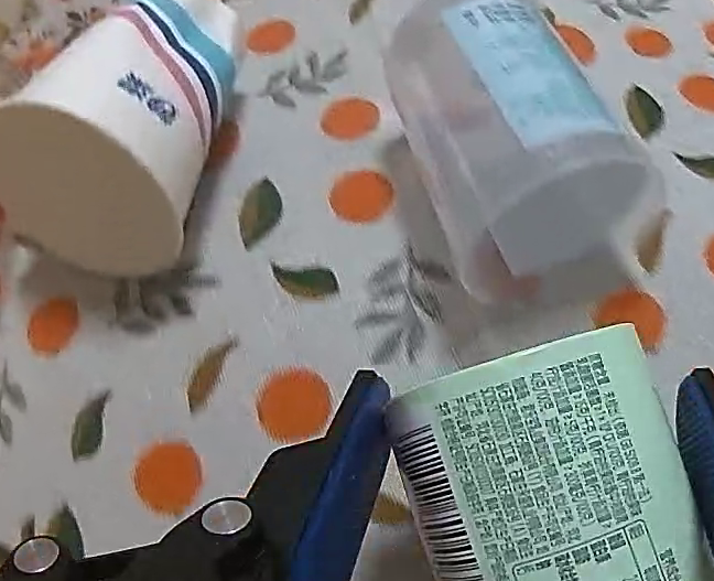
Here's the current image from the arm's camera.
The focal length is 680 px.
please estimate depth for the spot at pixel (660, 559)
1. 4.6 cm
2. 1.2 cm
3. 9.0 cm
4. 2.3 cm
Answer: 3. 9.0 cm
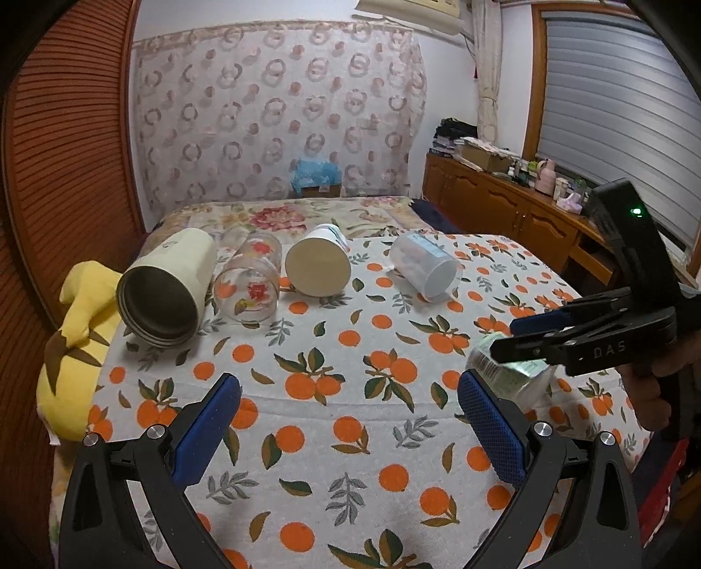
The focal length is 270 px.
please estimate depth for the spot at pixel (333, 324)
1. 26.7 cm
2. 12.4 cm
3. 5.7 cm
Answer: 1. 26.7 cm
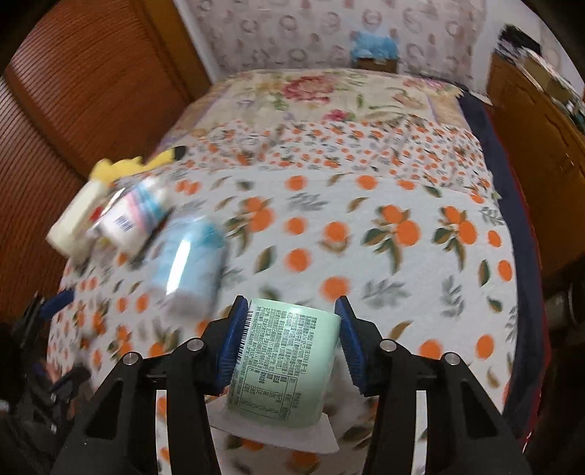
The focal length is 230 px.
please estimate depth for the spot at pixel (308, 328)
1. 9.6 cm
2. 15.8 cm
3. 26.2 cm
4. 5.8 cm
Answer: 1. 9.6 cm
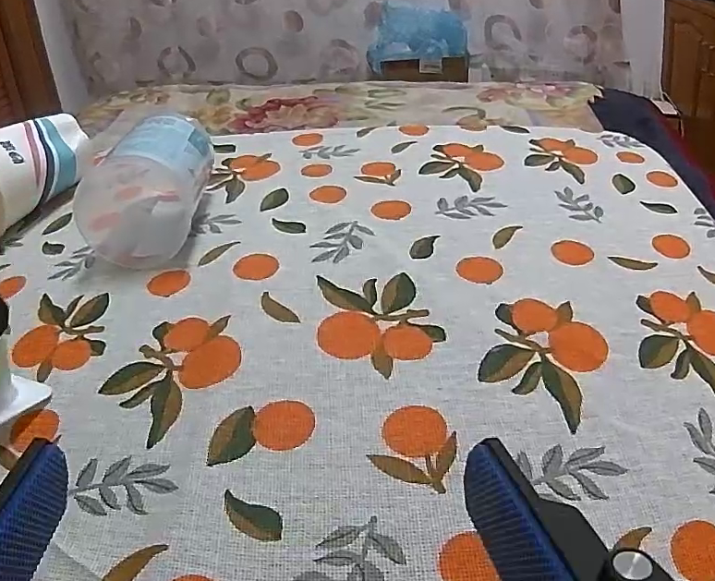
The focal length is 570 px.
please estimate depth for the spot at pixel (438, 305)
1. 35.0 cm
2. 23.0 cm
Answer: 2. 23.0 cm
